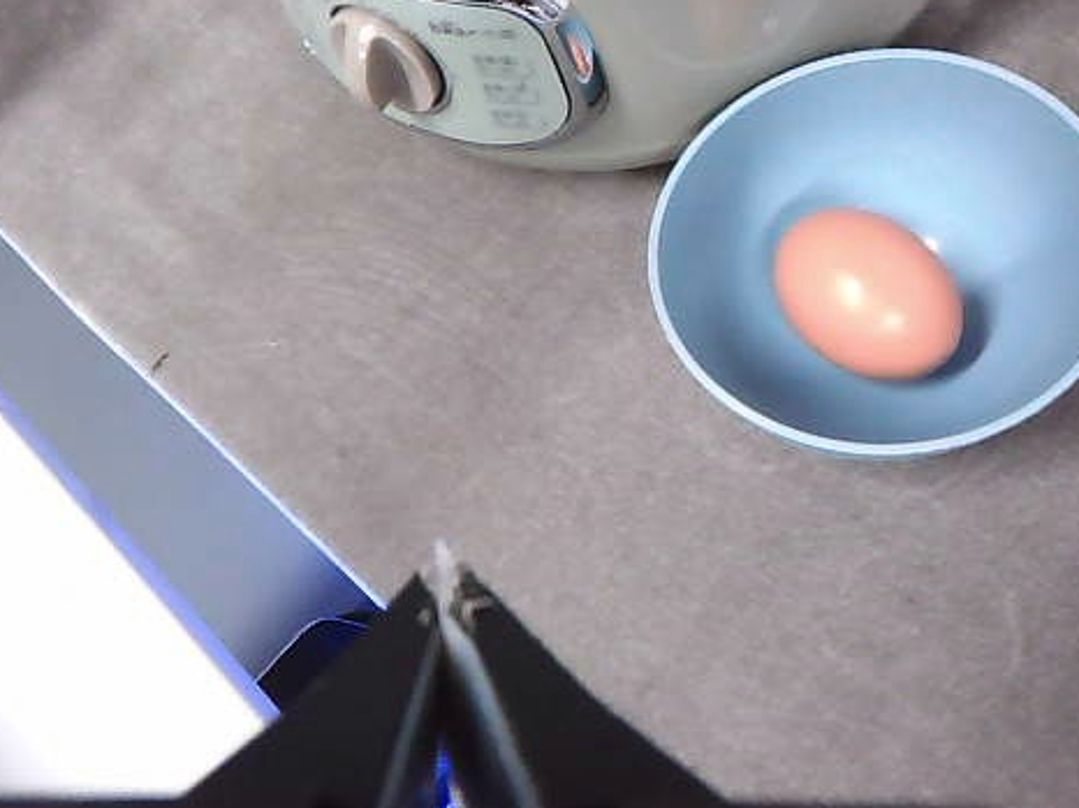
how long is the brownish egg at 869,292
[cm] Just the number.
6
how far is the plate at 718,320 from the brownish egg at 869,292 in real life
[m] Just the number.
0.04
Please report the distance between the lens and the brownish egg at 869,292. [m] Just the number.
0.30
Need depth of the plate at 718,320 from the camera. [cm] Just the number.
32
